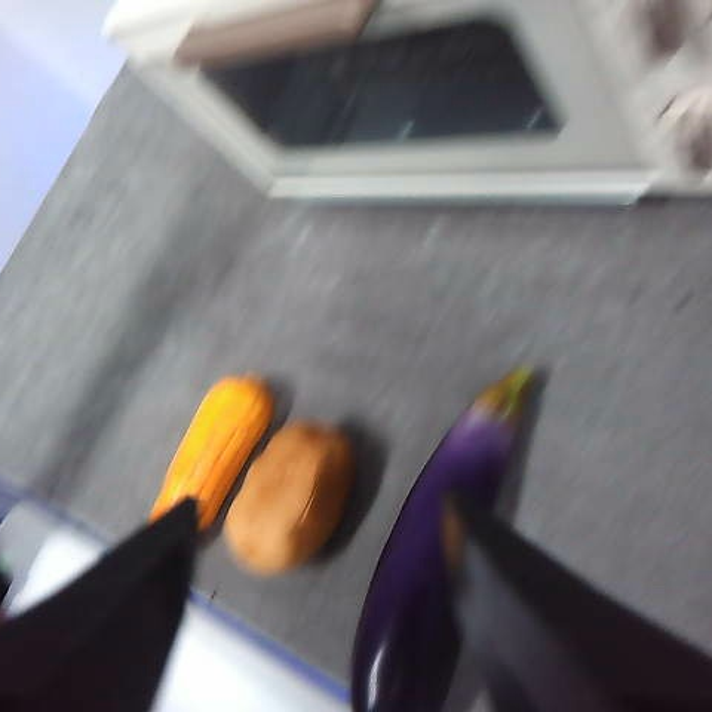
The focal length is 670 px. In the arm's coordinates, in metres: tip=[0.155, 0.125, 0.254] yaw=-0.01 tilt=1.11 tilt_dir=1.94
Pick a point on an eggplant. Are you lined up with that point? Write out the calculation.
Eggplant: pixel (466, 453)
Spot straight below the gripper: (652, 689)
Error right in the picture ≈ -0.052 m
Error up in the picture ≈ 0.108 m
Picture right, in the arm's axes = (cos(yaw), sin(yaw)) = (cos(-0.01), sin(-0.01)) = (1.000, -0.010)
Picture up, in the arm's axes = (-sin(yaw), cos(yaw)) = (0.010, 1.000)
Move = error right × picture right + error up × picture up = -0.052 × (1.000, -0.010) + 0.108 × (0.010, 1.000) = (-0.051, 0.109) m
Target = tip + move = (0.155, 0.125) + (-0.051, 0.109) = (0.104, 0.234) m
Length of the move = √((-0.051)² + 0.109²) = 0.120 m
Lined up (within 0.02 m)? 0.120 ≥ 0.02, so no
